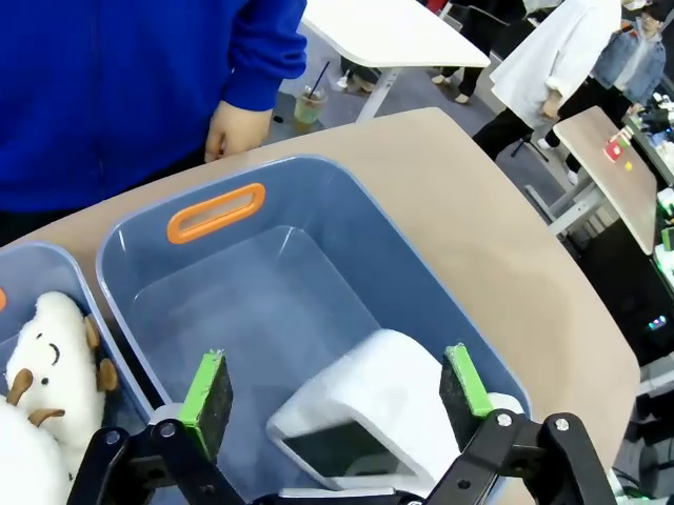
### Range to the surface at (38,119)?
23.9 centimeters from the camera.

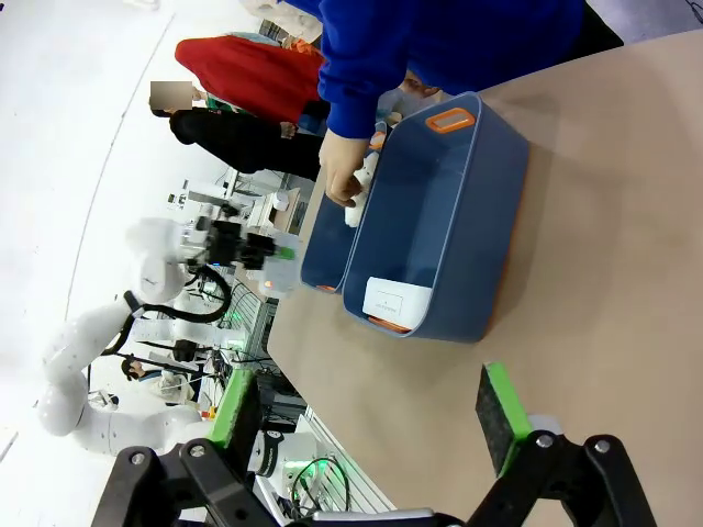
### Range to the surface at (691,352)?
21.3 centimeters from the camera.

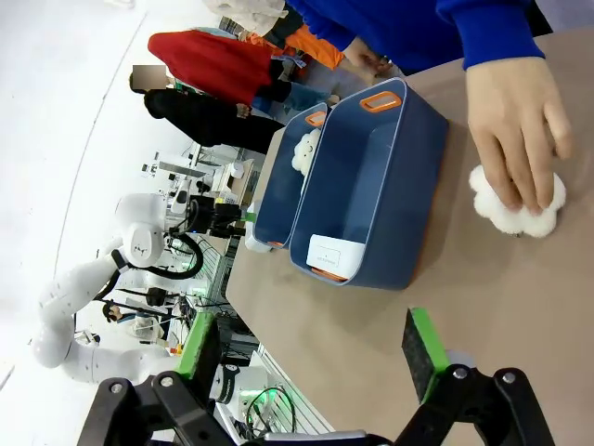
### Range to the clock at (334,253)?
44.6 centimeters from the camera.

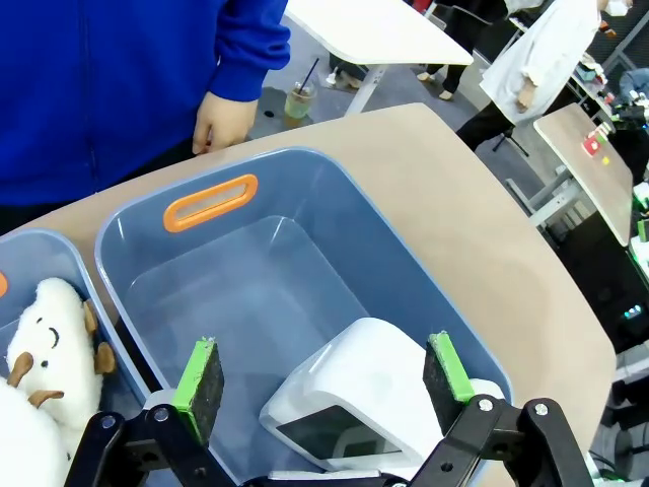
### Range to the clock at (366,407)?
15.6 centimeters from the camera.

